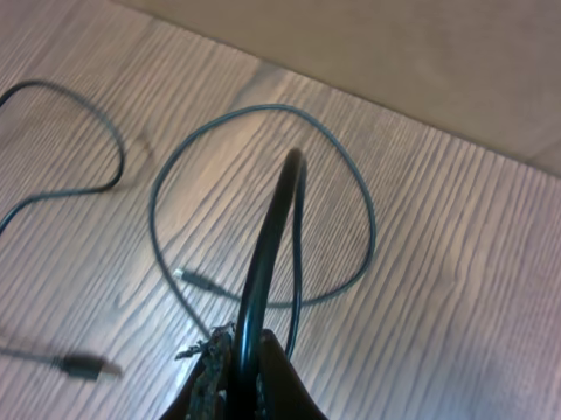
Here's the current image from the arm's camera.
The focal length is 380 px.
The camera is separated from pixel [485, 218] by 0.311 metres.
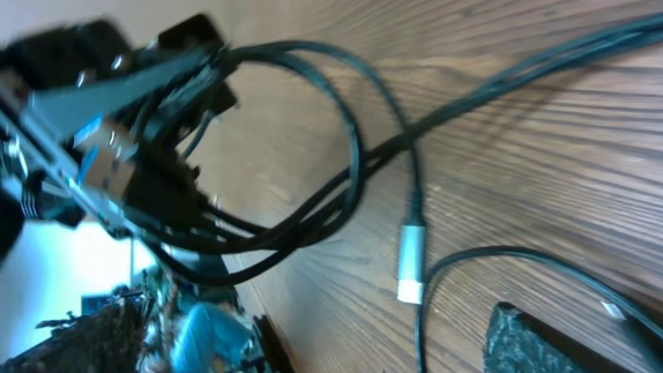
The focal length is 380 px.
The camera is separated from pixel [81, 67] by 0.177 metres.
